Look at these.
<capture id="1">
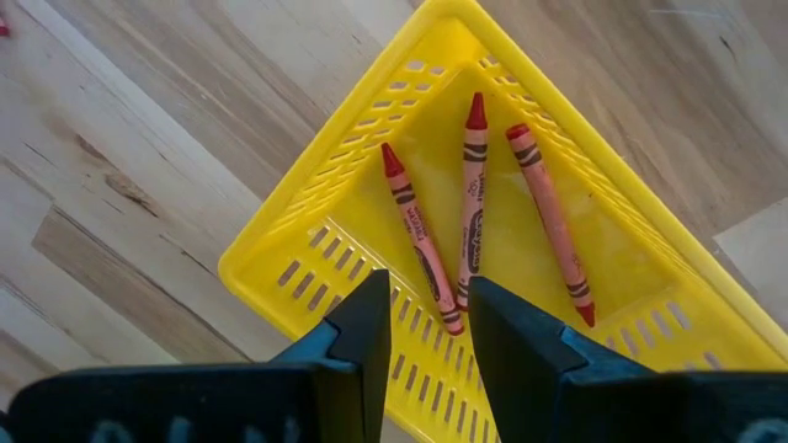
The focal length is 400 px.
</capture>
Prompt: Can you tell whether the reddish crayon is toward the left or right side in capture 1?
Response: right

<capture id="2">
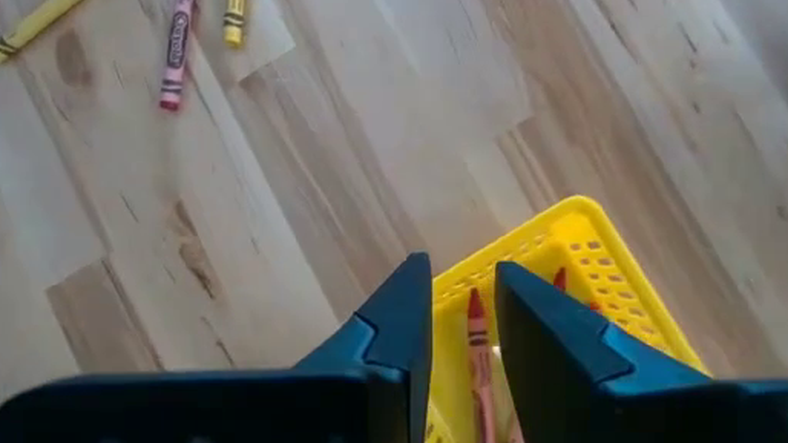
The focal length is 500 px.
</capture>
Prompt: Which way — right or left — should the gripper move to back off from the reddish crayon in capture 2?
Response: right

